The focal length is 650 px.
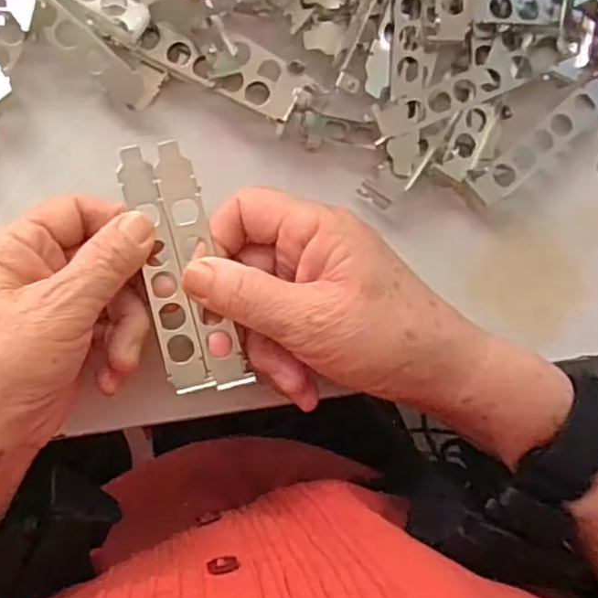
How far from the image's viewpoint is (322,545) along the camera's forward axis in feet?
0.87

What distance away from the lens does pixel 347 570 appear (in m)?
0.24

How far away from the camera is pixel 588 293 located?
1.278 ft

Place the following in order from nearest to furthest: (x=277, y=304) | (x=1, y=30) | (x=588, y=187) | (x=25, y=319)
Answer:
1. (x=25, y=319)
2. (x=277, y=304)
3. (x=1, y=30)
4. (x=588, y=187)

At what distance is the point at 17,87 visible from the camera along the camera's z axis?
32.3 centimetres

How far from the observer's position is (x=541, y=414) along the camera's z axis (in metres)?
0.30

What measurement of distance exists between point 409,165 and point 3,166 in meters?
0.22

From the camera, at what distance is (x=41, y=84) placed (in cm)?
32.6

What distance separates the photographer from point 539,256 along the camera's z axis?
384 mm

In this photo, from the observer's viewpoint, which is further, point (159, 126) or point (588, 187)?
point (588, 187)

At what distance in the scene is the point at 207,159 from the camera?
34.9 centimetres

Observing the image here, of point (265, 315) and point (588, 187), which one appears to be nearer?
point (265, 315)

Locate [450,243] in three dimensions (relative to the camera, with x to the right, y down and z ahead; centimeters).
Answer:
(8.0, -3.1, 37.5)

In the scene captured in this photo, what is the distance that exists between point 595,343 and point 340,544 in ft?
0.67

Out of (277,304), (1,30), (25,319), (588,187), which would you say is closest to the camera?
(25,319)

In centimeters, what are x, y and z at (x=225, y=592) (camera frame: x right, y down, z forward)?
(-2.8, 10.8, 24.3)

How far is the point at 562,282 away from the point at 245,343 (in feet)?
0.62

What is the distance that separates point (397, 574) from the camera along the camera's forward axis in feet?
0.78

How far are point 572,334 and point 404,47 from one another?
0.18 m

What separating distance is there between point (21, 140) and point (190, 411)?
0.561ft

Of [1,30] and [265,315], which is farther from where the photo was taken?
[1,30]

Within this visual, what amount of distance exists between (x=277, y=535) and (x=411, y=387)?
3.36 inches

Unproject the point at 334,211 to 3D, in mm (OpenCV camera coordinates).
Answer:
(14, -39, 296)
